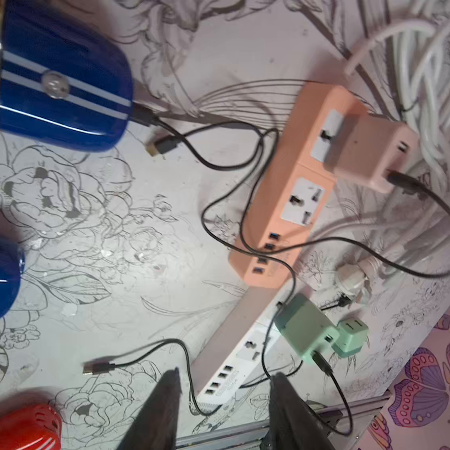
To grasp the orange power strip near [296, 185], the jaws have to slide right.
To grasp the blue shaver near [43, 78], the jaws have to slide left.
The along-axis distance from the fingertips to the orange power strip near [296, 185] works out to 14.1cm.
To be level with the blue shaver near [43, 78], the gripper must still advance 7.2cm.
